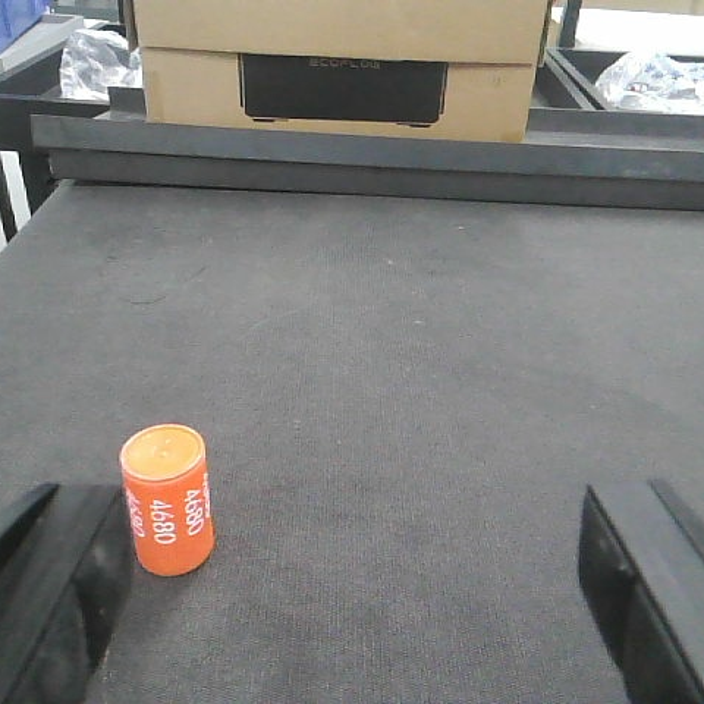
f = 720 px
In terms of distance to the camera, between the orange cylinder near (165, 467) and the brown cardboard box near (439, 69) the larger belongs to the brown cardboard box.
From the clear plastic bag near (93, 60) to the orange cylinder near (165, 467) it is 44.6 inches.
